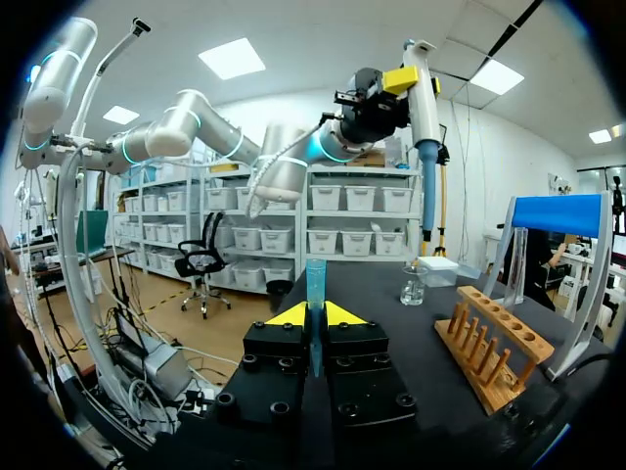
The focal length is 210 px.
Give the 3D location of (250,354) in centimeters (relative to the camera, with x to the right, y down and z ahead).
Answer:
(-2.7, 5.2, 7.0)

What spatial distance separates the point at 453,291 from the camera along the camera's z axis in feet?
1.565

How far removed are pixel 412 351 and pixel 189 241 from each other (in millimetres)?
2177

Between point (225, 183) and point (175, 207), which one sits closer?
point (175, 207)

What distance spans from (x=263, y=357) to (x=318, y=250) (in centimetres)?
190.7

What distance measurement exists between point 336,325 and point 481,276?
753 millimetres

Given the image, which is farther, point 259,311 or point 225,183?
point 225,183

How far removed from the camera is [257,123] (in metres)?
2.459

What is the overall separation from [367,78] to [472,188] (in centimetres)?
279.8

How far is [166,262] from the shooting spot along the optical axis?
225.6 cm

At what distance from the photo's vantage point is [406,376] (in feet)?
0.687

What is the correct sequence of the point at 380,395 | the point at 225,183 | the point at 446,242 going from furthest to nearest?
the point at 225,183 > the point at 446,242 > the point at 380,395

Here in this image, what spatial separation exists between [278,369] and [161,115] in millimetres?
4119

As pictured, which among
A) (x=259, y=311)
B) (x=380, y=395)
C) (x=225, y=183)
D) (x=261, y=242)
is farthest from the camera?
(x=225, y=183)

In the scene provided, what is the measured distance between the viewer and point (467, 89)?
1.686 metres

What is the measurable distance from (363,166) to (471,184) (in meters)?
1.677

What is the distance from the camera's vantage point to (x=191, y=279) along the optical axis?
7.245ft

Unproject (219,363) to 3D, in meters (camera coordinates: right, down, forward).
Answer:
(-0.631, 0.873, 1.019)

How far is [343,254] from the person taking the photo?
1.934 m

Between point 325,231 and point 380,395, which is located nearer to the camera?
point 380,395

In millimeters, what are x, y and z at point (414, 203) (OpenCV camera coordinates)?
(1046, -277, 2039)

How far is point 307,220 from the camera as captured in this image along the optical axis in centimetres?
202.5

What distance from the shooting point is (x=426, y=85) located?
5.52 inches
